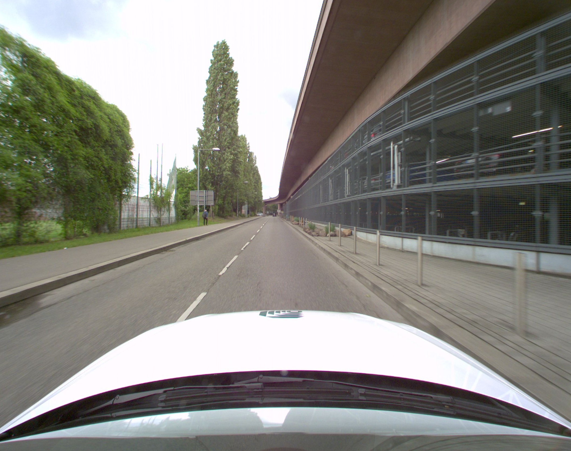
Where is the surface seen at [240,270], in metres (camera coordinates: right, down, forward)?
(-1.24, 1.20, 7.16)

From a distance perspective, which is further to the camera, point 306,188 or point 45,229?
point 306,188

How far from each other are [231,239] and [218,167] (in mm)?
26908

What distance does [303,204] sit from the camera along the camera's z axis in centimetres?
4517

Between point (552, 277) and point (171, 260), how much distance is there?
33.6 feet

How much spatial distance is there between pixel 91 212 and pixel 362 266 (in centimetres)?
1491

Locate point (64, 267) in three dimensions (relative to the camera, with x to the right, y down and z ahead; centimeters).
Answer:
(-582, 109, 679)

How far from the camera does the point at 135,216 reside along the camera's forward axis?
65.6 ft

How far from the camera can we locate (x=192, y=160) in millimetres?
39714

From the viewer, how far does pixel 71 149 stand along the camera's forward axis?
463 inches

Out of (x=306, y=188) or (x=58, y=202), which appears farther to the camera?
(x=306, y=188)

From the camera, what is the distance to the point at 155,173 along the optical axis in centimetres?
2390

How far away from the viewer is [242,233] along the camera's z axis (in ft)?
67.8

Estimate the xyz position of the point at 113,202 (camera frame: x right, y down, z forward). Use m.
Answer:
(-10.61, -1.38, 15.73)

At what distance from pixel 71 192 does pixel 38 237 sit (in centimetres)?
267

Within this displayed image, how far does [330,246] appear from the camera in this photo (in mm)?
10616

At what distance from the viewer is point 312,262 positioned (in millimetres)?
8412

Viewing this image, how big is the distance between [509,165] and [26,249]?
15791mm

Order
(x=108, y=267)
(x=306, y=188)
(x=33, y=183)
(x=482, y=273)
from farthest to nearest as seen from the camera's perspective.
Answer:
(x=306, y=188) → (x=33, y=183) → (x=108, y=267) → (x=482, y=273)

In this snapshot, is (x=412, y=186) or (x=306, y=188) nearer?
(x=412, y=186)

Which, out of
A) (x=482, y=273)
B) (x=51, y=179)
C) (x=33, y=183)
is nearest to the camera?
(x=482, y=273)

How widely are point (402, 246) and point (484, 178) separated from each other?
3854 millimetres

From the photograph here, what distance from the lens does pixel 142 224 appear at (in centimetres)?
2126
